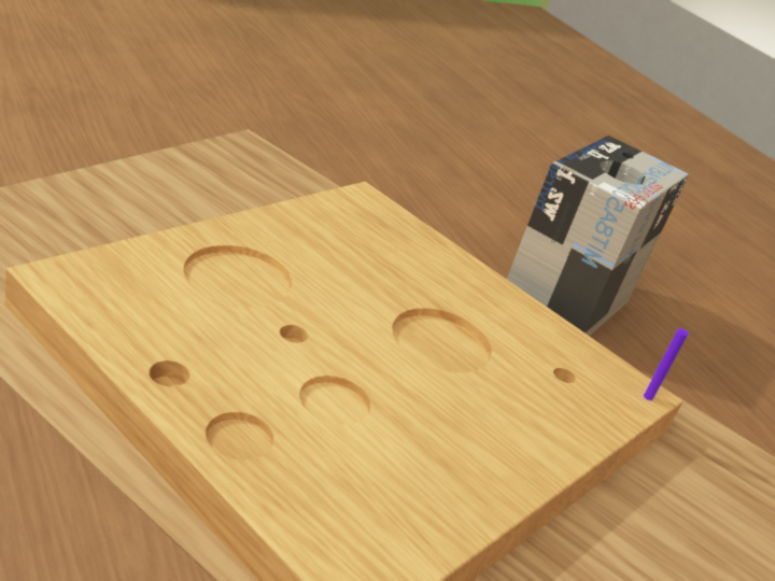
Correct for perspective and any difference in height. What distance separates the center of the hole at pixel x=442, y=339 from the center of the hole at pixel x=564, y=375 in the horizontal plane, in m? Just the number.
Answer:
0.053
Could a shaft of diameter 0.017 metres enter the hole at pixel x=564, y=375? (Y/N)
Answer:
N.
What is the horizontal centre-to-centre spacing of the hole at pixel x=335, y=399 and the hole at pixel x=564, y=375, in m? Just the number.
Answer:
0.104
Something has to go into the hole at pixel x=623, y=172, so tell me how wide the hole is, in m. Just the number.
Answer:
0.022
